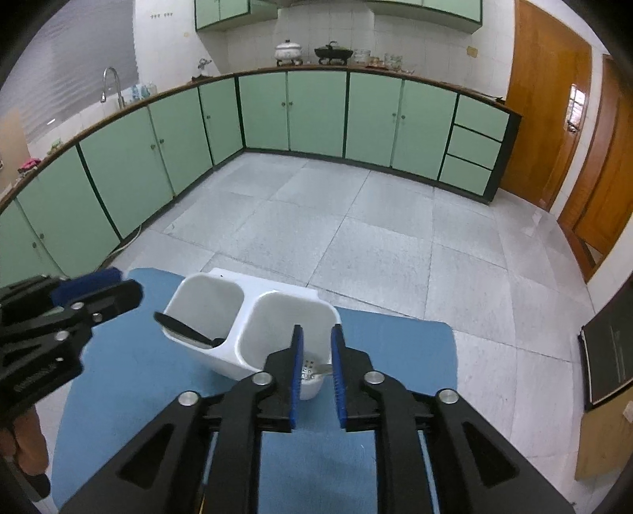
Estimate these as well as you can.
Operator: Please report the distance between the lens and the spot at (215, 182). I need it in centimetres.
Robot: 162.8
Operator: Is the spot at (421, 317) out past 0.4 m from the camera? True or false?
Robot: True
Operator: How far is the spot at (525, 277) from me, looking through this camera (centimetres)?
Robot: 102.9
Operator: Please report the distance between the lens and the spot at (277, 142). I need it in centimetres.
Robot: 183.5
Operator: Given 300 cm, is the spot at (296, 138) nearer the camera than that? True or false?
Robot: True
